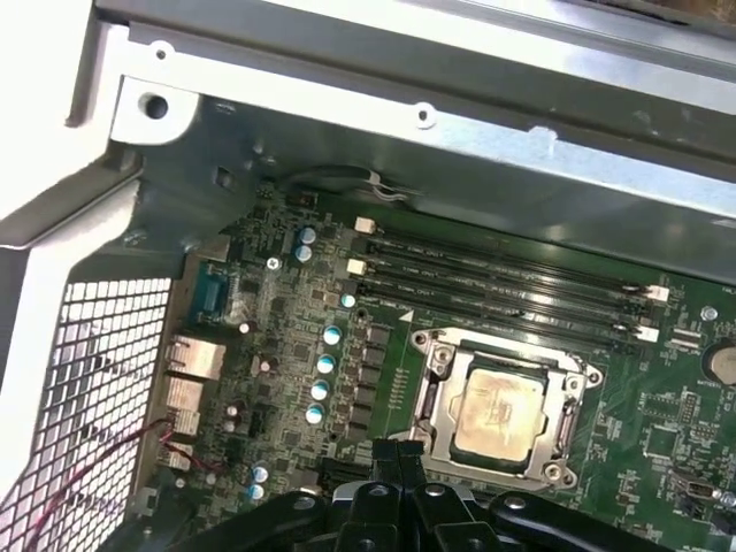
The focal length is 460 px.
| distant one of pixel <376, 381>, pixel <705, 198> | pixel <376, 381> |
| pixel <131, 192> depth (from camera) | 10.0 centimeters |
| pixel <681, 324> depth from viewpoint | 23.8 centimeters |
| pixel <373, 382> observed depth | 23.1 centimeters |
